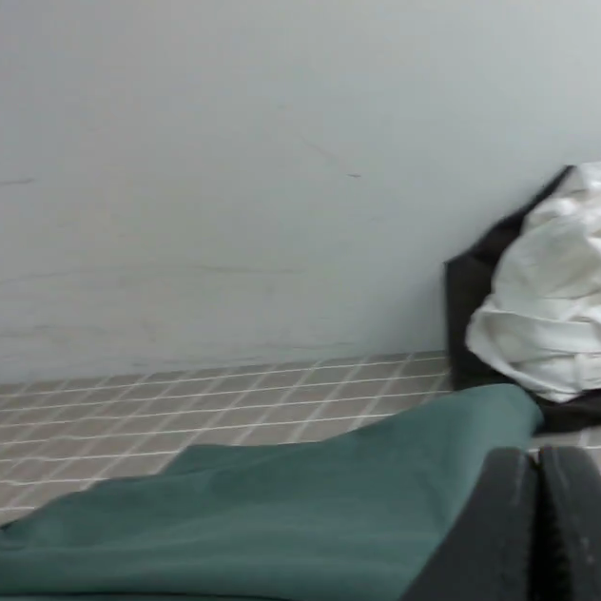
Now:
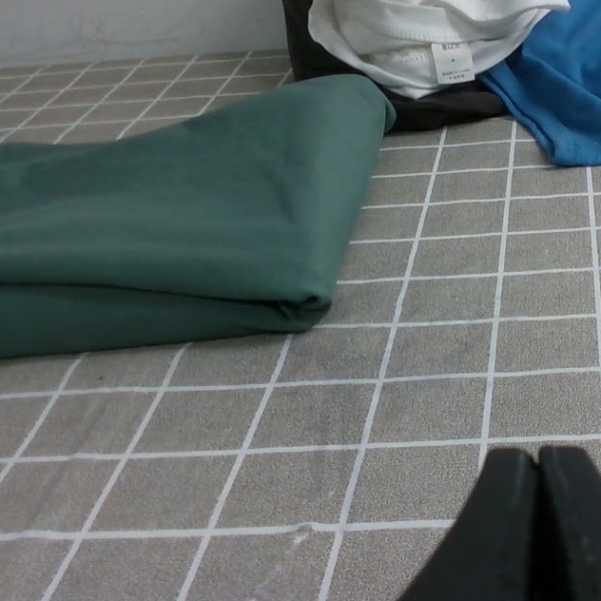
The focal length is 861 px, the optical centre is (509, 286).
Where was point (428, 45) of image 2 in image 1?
[573, 355]
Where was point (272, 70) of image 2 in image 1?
[430, 371]
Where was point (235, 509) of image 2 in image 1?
out of view
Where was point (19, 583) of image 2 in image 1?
out of view
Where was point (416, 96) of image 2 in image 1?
[561, 400]
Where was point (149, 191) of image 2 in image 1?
[320, 497]
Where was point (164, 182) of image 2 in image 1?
[332, 487]
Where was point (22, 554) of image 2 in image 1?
out of view
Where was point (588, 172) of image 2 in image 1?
out of view
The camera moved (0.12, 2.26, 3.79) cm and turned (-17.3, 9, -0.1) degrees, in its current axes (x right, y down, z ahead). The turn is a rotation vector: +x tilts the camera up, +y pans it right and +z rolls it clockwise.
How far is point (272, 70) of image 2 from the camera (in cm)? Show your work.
Match in image 1: (430, 371)
Lens distortion: small
Corrected for the turn = (430, 371) rotated by (17.3, -9, 0.1) degrees = (287, 106)
Disparity in y = 106 - 70 = 36 px
Pixels from centre = 106 - 286 = -180 px
Depth = (focal length * move down - pixels from centre * move ahead) / disparity = (861 * 2.26 - (-180) * 3.79) / 36 = (1945.86 - (-682.2)) / 36 = 2628.06 / 36 = 73.0 cm
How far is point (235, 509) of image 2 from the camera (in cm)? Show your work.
Match in image 1: out of view, so can't triangulate
Depth by eye ~ 33.4 cm
